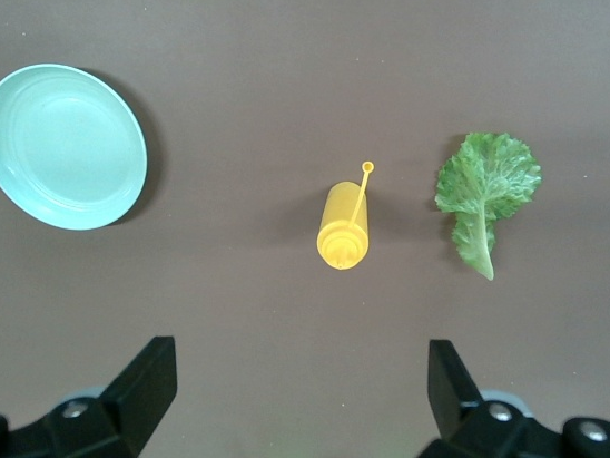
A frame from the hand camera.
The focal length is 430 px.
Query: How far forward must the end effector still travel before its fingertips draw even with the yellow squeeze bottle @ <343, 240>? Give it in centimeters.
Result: 22.4 cm from the fingertips.
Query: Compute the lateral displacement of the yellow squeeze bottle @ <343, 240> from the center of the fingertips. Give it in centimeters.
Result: My estimate is 2.1 cm to the right.
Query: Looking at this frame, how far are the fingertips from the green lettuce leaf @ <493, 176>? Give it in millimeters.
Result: Estimated at 396 mm.
